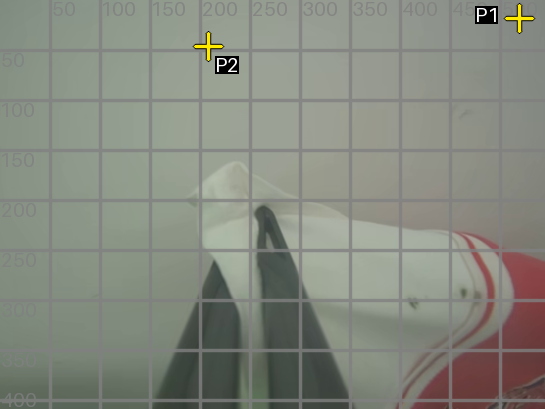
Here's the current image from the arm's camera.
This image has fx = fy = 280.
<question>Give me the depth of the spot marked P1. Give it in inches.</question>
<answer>8.3</answer>
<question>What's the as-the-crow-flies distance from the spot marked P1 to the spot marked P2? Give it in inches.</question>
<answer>9.8</answer>
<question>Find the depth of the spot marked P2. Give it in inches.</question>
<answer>8.2</answer>
